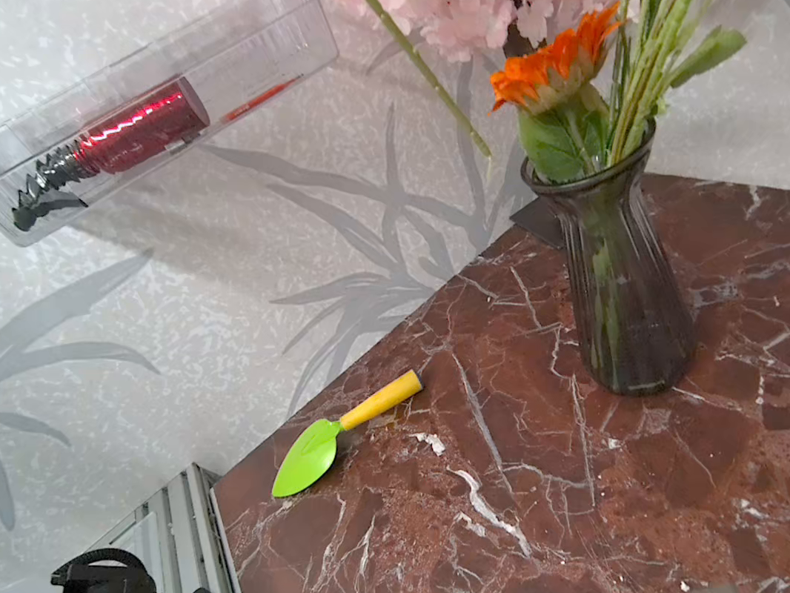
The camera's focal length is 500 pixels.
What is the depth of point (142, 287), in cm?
59.6
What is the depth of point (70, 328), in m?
0.572
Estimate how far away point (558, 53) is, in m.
0.318
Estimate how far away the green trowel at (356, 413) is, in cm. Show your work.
Physical size ≈ 19.6 cm
Edges: (273, 487), (404, 373)
Apparent size = sqrt((404 - 273)^2 + (487 - 373)^2) = 174 px
Depth = focal length * physical size / apparent size = 500 * 19.6 / 174 = 56.3 cm
